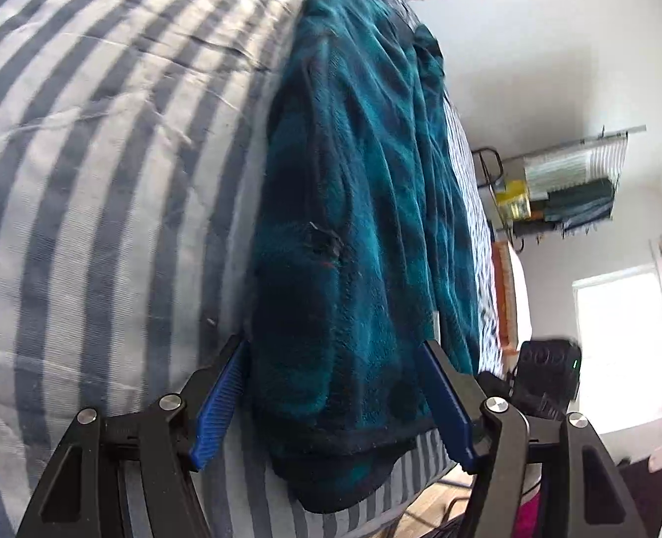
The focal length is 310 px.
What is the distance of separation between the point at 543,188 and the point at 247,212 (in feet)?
9.689

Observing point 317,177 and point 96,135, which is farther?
point 317,177

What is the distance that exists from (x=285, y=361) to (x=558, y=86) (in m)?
2.401

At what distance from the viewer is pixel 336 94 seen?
0.141 meters

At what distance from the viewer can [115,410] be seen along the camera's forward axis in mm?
63

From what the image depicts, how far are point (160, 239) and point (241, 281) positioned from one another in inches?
1.34

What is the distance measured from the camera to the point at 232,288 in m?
0.104

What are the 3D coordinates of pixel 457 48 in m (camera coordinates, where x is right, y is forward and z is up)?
(0.742, 1.340, 1.300)

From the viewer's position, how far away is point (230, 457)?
0.089 m

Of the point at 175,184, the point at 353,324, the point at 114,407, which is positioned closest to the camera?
the point at 114,407

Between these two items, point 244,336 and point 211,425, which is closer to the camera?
point 211,425

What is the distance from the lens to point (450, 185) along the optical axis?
31.7 cm

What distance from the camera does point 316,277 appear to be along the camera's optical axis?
0.101 meters

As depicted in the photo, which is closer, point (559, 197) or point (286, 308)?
point (286, 308)

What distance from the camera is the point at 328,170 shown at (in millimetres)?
113

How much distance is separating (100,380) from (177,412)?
2.5cm

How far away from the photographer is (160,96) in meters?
0.085

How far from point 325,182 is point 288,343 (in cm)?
5.9

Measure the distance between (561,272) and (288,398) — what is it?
13.657 feet

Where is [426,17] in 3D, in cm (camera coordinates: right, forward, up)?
(51.5, 116.7, 135.1)

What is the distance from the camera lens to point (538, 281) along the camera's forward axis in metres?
3.252

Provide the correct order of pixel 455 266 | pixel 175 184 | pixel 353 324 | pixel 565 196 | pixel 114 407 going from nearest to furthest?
pixel 114 407 < pixel 175 184 < pixel 353 324 < pixel 455 266 < pixel 565 196

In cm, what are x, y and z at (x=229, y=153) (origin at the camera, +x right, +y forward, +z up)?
(-4.0, 10.9, 4.5)
